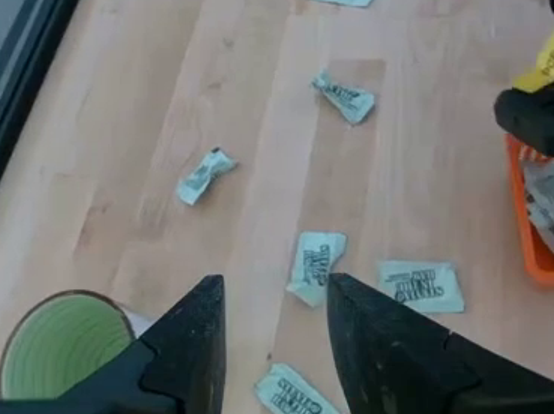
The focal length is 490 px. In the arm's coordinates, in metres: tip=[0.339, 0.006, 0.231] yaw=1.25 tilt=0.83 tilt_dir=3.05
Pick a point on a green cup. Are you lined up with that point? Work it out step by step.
Green cup: at (71, 335)
Where the gripper would land if lowered vertically: (333, 387)
Gap right in the picture ≈ -0.138 m
Gap up in the picture ≈ 0.022 m
Picture right, in the arm's axes = (cos(yaw), sin(yaw)) = (cos(1.25), sin(1.25)) = (0.315, 0.949)
Picture up, in the arm's axes = (-sin(yaw), cos(yaw)) = (-0.949, 0.315)
Move = gap right · picture right + gap up · picture up = -0.138 · (0.315, 0.949) + 0.022 · (-0.949, 0.315) = (-0.064, -0.124) m
Goal = tip + move = (0.339, 0.006) + (-0.064, -0.124) = (0.275, -0.118) m
Distance to move = √((-0.064)² + (-0.124)²) = 0.140 m
Lined up (within 0.02 m)? 0.140 ≥ 0.02, so no
